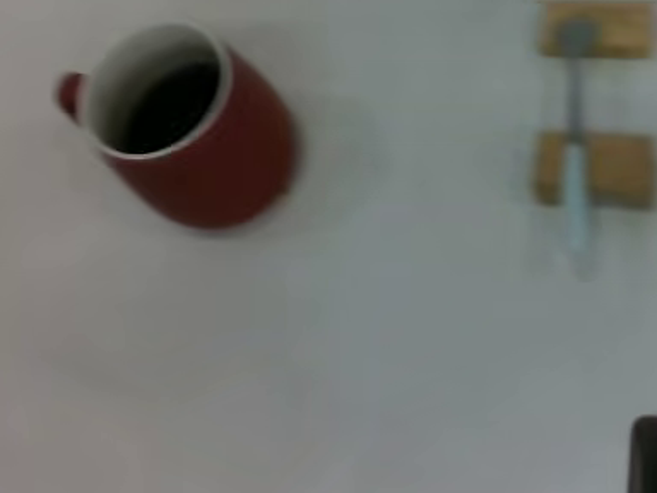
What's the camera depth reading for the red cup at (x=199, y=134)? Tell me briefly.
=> In this image, the depth of the red cup at (x=199, y=134) is roughly 0.495 m.
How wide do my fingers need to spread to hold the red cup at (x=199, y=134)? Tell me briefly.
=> The red cup at (x=199, y=134) is roughly 0.113 m across.
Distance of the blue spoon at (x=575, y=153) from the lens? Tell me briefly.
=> The blue spoon at (x=575, y=153) has a depth from the camera of 0.519 m.
